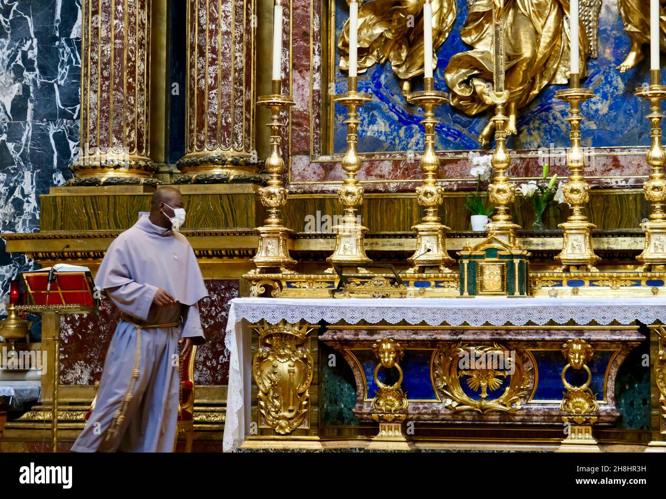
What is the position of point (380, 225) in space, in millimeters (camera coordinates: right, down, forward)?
(371, -190, 8711)

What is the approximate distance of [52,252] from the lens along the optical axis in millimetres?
8570

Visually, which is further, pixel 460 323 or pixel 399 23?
pixel 399 23

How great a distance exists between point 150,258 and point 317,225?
239 cm

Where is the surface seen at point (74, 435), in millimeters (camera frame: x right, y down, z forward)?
(-1921, 1386, 8312)

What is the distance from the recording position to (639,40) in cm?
860

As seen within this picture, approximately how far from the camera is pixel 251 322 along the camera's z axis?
6840mm

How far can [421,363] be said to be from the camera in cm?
689

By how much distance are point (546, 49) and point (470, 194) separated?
1309 millimetres

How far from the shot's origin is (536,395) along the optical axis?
6.77 meters

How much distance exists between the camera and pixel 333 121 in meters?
9.14

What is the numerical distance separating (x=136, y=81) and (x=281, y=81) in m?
1.17

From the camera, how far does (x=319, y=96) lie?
907 centimetres

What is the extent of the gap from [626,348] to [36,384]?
15.6 feet

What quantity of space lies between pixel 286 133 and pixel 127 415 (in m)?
3.33

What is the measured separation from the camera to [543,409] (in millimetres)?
6719

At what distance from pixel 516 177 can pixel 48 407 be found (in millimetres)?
3986

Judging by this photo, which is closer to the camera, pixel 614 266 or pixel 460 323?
pixel 460 323

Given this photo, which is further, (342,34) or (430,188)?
(342,34)

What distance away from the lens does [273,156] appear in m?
7.41

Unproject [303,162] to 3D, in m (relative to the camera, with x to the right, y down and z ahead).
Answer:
(-0.24, -0.71, 9.02)
